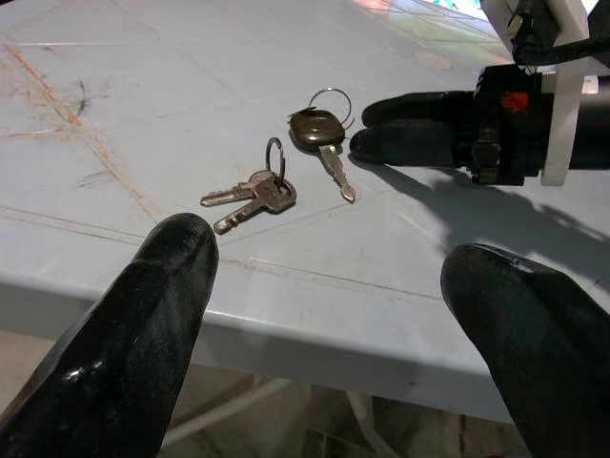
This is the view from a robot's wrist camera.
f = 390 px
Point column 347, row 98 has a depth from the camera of 30.6cm.
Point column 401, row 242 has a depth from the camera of 19.8cm.
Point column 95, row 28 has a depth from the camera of 30.2cm.
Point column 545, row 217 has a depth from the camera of 24.3cm.
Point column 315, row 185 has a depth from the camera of 21.7cm.
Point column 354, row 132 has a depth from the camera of 26.9cm.
